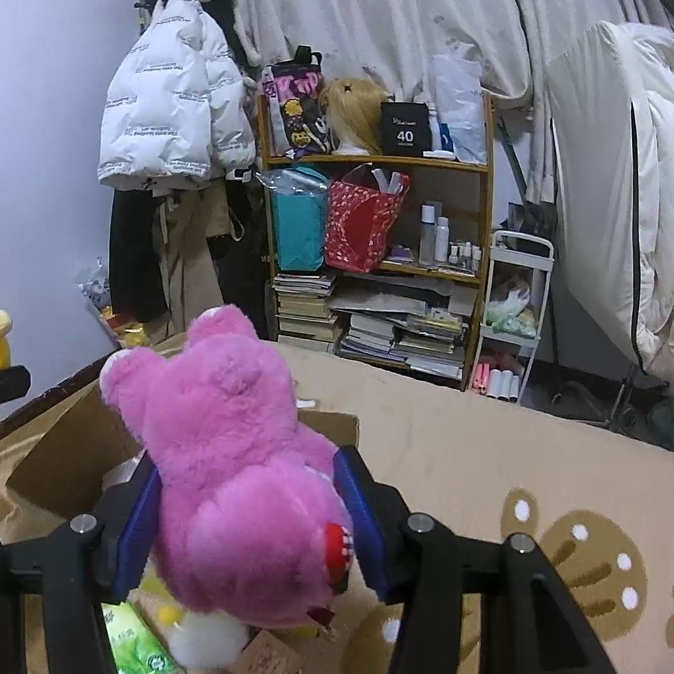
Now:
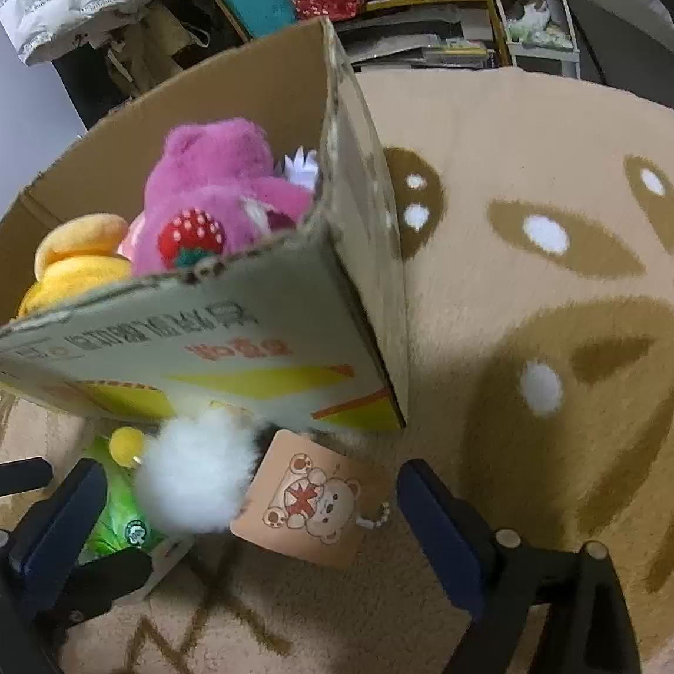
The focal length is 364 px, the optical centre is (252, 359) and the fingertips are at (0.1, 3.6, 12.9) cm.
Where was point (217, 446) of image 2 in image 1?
[232, 632]
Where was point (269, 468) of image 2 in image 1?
[254, 646]
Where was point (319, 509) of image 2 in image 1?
[271, 667]
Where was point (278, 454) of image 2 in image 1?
[259, 640]
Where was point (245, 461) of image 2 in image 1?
[243, 641]
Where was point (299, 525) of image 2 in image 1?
[260, 672]
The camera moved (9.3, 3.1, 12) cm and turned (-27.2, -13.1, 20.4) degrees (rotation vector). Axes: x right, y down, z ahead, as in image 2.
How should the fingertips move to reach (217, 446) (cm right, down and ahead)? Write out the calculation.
Match in image 1: (232, 632)
Lens distortion: too large to triangulate
Depth: about 11.6 cm
Right of the camera = (x - centre x) * depth / focal length = (217 - 252) * 11.6 / 364 = -1.1 cm
Down from the camera = (y - centre y) * depth / focal length = (446 - 359) * 11.6 / 364 = 2.8 cm
Offset = (right, down, depth) - fingertips = (-1.1, 2.8, 11.6) - (0.1, 3.6, 12.9) = (-1.2, -0.8, -1.3) cm
Between the fingers? maybe
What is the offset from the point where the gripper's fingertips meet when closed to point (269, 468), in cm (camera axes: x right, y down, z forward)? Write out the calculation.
Match in image 1: (254, 646)
Lens distortion: too large to triangulate
Depth: about 11.6 cm
Right of the camera = (x - centre x) * depth / focal length = (269 - 252) * 11.6 / 364 = 0.5 cm
Down from the camera = (y - centre y) * depth / focal length = (468 - 359) * 11.6 / 364 = 3.5 cm
Offset = (right, down, depth) - fingertips = (0.5, 3.5, 11.6) - (0.1, 3.6, 12.9) = (0.4, -0.1, -1.3) cm
Between the fingers? yes
